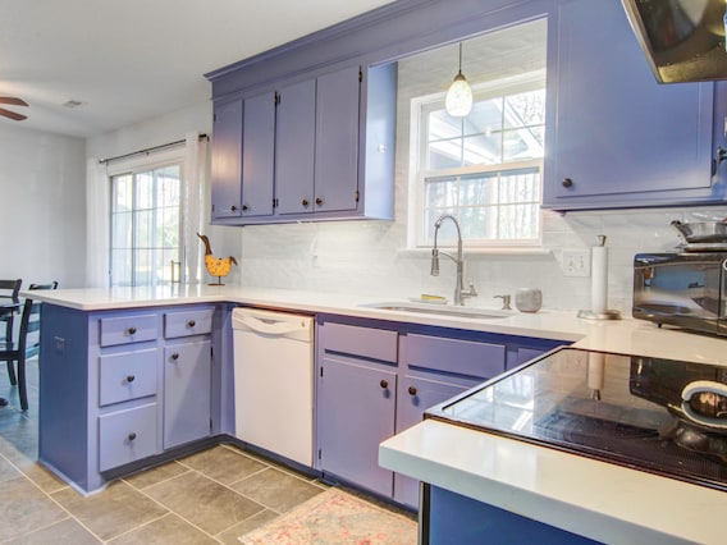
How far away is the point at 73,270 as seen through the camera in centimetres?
523

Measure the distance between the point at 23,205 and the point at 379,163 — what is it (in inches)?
165

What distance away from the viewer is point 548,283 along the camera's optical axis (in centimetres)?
226

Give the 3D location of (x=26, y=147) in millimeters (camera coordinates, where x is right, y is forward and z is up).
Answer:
(-3489, 4829, 1291)

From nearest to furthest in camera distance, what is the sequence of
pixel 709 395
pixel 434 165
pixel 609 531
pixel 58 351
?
pixel 609 531 < pixel 709 395 < pixel 58 351 < pixel 434 165

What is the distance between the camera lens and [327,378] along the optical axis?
2262 millimetres

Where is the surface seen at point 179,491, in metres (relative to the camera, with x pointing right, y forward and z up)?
(-0.88, 2.23, -1.05)

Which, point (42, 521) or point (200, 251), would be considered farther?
point (200, 251)

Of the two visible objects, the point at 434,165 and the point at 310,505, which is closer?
the point at 310,505

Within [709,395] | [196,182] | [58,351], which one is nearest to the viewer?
[709,395]

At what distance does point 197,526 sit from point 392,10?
259cm

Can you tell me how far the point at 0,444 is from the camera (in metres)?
2.70

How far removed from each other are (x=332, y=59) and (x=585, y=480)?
269 centimetres

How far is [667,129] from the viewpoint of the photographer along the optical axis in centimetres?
169

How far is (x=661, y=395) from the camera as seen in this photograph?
82 cm

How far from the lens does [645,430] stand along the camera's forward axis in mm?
646

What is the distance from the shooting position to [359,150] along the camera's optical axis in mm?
2586

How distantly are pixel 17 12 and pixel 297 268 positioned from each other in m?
2.11

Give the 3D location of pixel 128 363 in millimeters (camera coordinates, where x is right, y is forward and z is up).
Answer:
(-1168, 2327, -455)

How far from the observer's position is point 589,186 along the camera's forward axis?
185 cm

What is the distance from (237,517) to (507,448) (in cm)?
183

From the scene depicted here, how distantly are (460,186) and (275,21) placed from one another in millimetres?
1381
